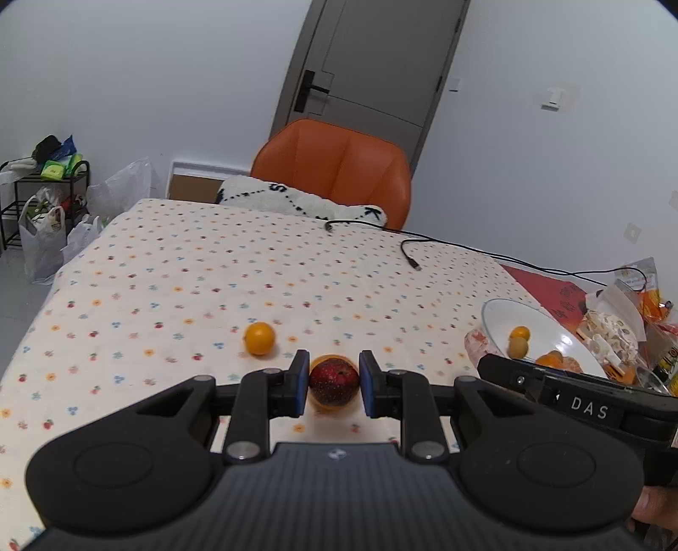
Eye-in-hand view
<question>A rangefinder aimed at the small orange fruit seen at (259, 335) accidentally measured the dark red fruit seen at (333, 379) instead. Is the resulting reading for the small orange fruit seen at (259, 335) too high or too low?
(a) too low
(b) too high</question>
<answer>(a) too low</answer>
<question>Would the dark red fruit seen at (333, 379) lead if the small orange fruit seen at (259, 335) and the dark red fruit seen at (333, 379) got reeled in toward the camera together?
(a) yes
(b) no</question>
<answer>(a) yes</answer>
